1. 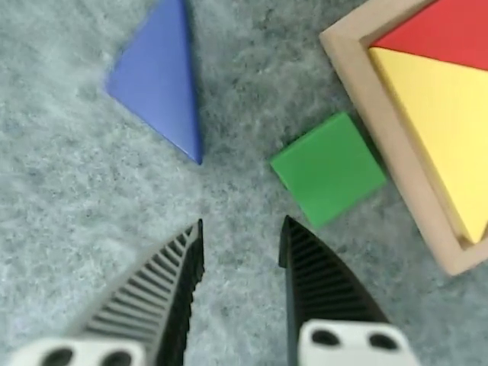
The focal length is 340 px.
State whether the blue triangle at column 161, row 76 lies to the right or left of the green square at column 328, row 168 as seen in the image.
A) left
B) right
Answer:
A
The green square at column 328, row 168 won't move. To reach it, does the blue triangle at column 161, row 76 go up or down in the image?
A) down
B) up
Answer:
A
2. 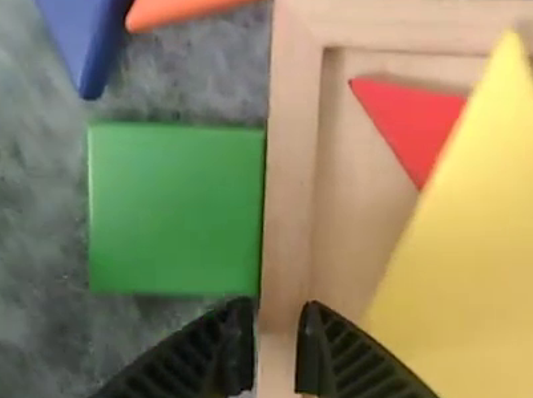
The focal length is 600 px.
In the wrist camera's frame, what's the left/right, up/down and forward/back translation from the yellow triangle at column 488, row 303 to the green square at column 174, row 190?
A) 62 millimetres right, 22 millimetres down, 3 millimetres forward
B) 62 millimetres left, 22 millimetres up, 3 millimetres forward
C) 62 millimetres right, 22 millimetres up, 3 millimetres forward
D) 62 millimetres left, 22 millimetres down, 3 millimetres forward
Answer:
B
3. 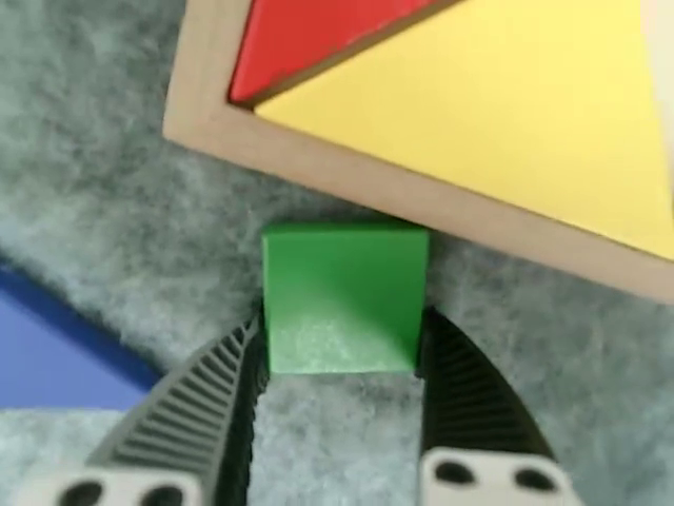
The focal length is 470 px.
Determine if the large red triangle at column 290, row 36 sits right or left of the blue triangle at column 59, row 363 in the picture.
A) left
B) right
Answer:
B
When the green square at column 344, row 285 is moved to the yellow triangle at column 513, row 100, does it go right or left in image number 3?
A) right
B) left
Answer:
A
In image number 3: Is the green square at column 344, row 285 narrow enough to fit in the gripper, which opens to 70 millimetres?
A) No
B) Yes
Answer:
B
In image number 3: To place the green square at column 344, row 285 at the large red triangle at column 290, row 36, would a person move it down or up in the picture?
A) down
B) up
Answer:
B
